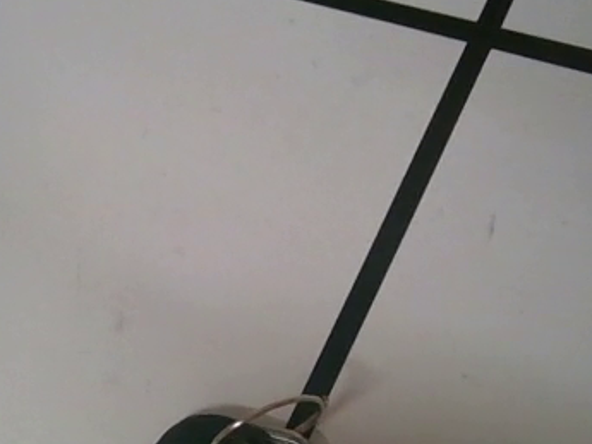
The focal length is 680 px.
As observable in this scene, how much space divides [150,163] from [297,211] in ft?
0.096

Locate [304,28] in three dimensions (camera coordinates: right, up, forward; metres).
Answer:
(0.001, 0.034, 0.124)

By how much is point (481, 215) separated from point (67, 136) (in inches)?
2.99

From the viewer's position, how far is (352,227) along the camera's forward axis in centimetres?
11.0

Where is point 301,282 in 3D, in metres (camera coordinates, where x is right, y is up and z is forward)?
(0.001, -0.010, 0.108)

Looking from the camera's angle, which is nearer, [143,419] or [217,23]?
[143,419]

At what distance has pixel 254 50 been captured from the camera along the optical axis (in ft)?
0.408

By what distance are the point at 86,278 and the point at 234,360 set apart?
0.103 feet

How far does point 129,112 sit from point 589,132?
0.077m

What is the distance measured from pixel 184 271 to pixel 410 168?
1.59 inches

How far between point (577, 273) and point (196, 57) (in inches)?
2.92

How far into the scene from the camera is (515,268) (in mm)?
102

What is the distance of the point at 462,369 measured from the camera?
99mm

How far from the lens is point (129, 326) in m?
0.112

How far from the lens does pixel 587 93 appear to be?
10.9 cm

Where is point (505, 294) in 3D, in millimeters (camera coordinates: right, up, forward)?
(30, -11, 101)

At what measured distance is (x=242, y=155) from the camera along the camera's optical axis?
0.387 ft

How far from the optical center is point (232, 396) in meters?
0.104

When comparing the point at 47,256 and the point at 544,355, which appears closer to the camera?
the point at 544,355

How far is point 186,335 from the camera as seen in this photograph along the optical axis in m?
0.109
